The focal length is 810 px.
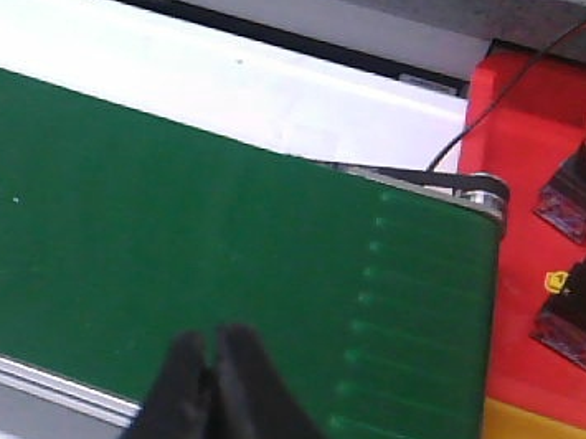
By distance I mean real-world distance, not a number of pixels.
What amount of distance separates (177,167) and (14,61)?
0.638 feet

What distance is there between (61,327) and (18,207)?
6.6 centimetres

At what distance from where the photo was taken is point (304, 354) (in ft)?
1.092

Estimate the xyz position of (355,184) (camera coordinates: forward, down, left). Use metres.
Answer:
(0.395, -0.017, -0.030)

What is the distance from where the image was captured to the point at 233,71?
536mm

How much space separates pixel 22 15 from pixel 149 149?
0.718 feet

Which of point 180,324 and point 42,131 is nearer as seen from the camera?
point 180,324

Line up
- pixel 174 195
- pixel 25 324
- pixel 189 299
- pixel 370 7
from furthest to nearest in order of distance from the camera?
1. pixel 370 7
2. pixel 174 195
3. pixel 189 299
4. pixel 25 324

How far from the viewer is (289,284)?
1.157 ft

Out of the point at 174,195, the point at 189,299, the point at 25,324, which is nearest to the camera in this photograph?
the point at 25,324

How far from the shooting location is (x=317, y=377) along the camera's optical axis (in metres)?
0.327

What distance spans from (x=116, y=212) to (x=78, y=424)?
0.098 m

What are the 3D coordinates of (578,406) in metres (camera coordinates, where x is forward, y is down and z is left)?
(0.383, 0.082, -0.125)

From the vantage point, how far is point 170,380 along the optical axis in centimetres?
9.6

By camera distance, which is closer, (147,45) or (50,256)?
(50,256)

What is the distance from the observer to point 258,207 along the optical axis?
376mm

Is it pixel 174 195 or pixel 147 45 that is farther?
pixel 147 45

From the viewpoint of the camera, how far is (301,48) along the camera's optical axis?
0.562 metres

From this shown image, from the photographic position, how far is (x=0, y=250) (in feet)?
1.106

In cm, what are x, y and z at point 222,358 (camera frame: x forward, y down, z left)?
(10.2, 1.7, 0.9)

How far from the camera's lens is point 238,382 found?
9.6cm

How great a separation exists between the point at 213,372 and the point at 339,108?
1.453 ft

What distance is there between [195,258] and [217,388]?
0.854 feet
